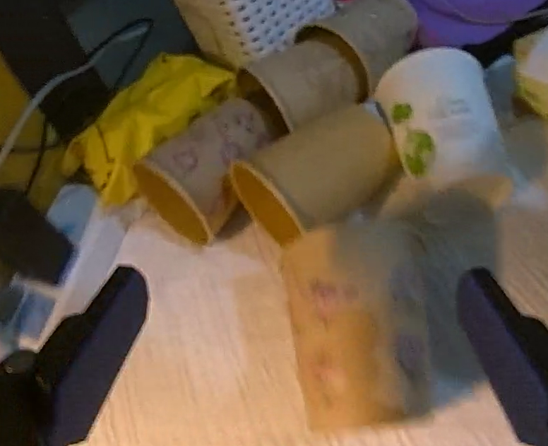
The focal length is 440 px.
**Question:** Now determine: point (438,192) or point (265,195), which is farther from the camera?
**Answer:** Point (265,195).

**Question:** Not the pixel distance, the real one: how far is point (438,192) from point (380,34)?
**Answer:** 0.136 m.

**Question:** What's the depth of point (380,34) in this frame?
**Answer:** 0.272 m.

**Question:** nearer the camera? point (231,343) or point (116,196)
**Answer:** Point (231,343).

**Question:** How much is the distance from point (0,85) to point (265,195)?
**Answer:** 0.203 m.

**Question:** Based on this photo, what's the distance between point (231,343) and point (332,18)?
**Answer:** 0.221 m.

